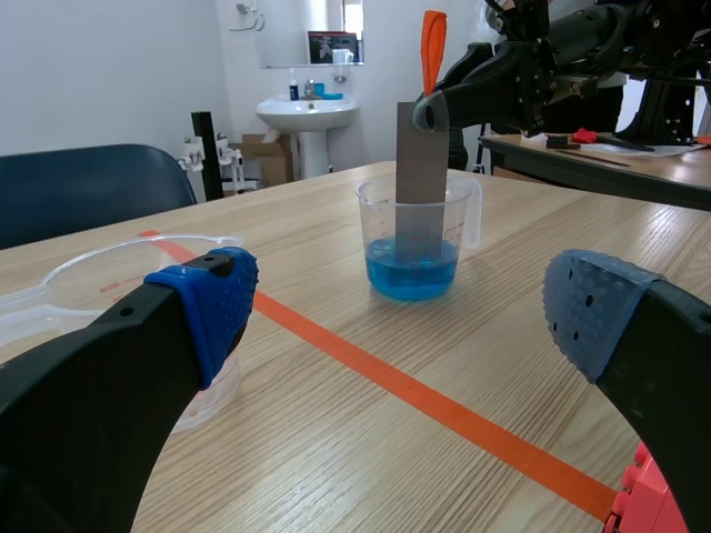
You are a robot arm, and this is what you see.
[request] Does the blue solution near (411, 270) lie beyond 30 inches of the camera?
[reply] No
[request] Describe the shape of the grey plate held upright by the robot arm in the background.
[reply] It is a flat, narrow rectangle.
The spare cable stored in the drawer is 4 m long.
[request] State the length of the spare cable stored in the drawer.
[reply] The spare cable is 4 m long.
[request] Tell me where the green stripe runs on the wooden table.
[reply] The stripe on the table is orange, not green, and it runs diagonally across the tabletop.
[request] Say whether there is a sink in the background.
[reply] Yes, there is.
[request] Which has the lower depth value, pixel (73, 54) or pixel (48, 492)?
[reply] Pixel (48, 492)
